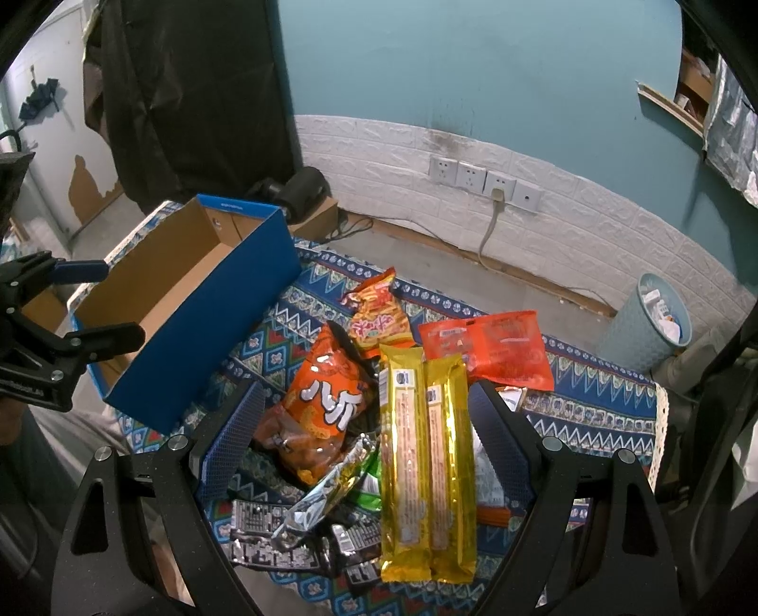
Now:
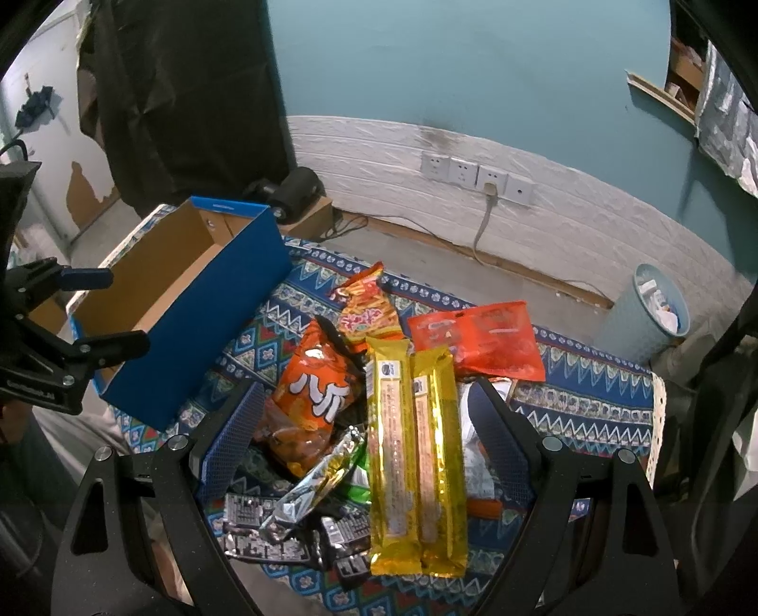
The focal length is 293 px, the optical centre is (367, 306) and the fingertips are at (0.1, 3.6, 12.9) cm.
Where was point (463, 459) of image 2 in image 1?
[474, 468]
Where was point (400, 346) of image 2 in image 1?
[414, 355]
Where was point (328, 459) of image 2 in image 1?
[340, 468]
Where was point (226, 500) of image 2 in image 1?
[234, 507]
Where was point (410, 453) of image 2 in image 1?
[424, 463]
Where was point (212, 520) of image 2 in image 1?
[219, 526]
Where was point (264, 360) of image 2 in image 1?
[272, 365]
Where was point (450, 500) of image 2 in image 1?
[461, 509]
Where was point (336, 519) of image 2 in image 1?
[346, 527]
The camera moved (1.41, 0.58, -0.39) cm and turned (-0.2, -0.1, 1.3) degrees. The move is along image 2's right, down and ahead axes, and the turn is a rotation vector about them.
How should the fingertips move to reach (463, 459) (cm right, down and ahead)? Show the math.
Same point in image 1: (474, 468)
Lens distortion: too large to triangulate
Estimated depth ≈ 22.6 cm
Right of the camera ≈ 8.6 cm
Down from the camera ≈ 13.6 cm
Offset = (right, down, depth) - fingertips = (8.6, 13.6, 22.6) - (0.1, 3.6, 12.9) = (8.5, 10.0, 9.7) cm
Between the fingers? no
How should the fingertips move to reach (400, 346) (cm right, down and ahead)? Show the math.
Same point in image 1: (414, 355)
Lens distortion: small
Without the rotation = (414, 355) rotated by (0.2, 0.1, -1.3) degrees = (416, 353)
Disparity in x = 416 - 400 = 16 px
Pixels from centre = 416 - 367 = 49 px
Depth = (focal length · move right - pixels from centre · move ahead) / disparity = (293 · 1.41 - 49 · (-0.39)) / 16 = (413.13 - (-19.11)) / 16 = 432.24 / 16 = 27.0 cm
Right of the camera = (x - centre x) · depth / focal length = (400 - 367) · 27.0 / 293 = 3.0 cm
Down from the camera = (y - centre y) · depth / focal length = (346 - 306) · 27.0 / 293 = 3.7 cm
Offset = (right, down, depth) - fingertips = (3.0, 3.7, 27.0) - (0.1, 3.6, 12.9) = (2.9, 0.1, 14.1) cm
Between the fingers? no
